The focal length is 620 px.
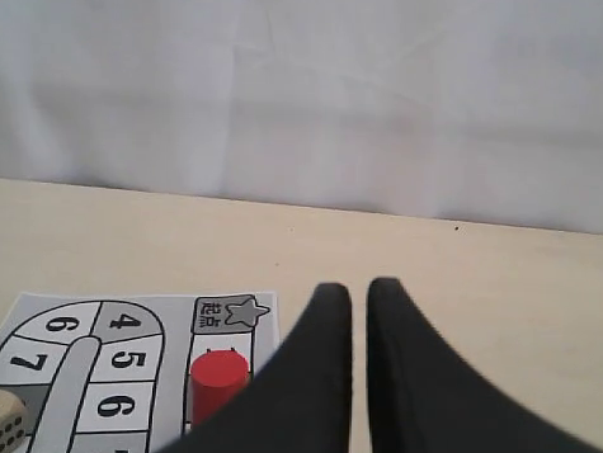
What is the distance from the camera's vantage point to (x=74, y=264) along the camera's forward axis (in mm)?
594

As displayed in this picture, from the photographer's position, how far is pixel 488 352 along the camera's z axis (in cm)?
50.1

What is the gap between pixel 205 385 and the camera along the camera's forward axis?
0.373 meters

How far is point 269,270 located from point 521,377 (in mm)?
242

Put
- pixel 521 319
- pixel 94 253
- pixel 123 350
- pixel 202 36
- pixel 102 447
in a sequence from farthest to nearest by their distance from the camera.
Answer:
pixel 202 36
pixel 94 253
pixel 521 319
pixel 123 350
pixel 102 447

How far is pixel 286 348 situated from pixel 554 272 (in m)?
0.592

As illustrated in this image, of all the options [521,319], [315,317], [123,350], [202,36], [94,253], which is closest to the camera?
[315,317]

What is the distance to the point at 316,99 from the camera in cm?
67.9

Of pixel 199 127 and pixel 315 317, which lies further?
pixel 199 127

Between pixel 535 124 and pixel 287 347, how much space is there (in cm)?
63.7

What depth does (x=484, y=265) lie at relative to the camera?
2.056 ft

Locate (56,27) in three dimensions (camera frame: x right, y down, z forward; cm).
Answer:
(-26.0, -21.3, 67.2)

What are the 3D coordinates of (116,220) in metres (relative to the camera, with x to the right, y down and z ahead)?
(-0.196, -0.008, 0.679)

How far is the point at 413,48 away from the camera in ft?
2.095

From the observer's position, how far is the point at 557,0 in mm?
598

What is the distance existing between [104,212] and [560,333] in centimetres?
47.3

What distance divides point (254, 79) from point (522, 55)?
284mm

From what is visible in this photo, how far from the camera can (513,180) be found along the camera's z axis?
696 millimetres

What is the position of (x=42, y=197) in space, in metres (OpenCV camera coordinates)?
(-0.289, -0.034, 0.721)

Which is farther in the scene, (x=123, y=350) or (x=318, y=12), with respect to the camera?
(x=318, y=12)

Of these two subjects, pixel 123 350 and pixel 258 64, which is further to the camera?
pixel 258 64

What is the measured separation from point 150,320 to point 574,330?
355 mm

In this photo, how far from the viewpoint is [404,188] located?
718 millimetres
